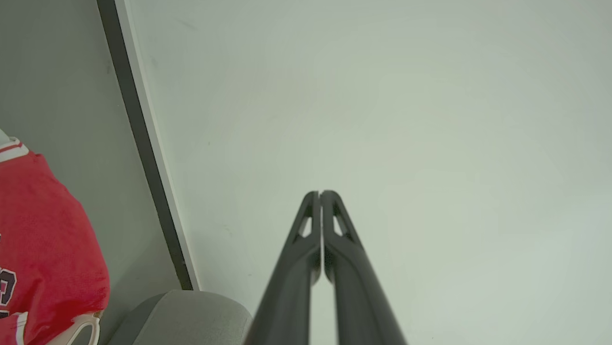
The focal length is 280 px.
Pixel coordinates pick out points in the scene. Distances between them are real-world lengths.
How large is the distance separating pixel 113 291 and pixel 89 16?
24.86 inches

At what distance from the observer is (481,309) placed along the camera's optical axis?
3.190 ft

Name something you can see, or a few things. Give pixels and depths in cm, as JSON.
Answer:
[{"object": "clothing", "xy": [15, 234], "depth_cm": 34.3}]

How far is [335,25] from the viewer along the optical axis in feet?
1.99

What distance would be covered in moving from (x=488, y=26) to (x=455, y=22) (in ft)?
0.23

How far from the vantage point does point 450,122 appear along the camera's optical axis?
68.1cm

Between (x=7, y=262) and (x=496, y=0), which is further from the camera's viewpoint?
(x=496, y=0)

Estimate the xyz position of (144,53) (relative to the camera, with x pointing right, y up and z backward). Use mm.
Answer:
(-378, 278, -660)

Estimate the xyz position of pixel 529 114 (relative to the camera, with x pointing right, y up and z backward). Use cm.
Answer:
(54.2, 14.2, -65.1)

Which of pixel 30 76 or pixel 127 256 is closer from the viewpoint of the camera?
pixel 30 76

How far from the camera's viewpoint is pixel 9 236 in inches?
13.24

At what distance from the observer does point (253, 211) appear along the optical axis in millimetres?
843

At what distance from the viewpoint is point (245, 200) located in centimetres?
82.7

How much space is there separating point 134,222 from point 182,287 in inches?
14.63

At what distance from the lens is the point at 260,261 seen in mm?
934

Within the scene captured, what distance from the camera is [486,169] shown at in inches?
28.62

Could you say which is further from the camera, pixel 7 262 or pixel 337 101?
pixel 337 101

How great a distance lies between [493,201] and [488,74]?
35.9 centimetres
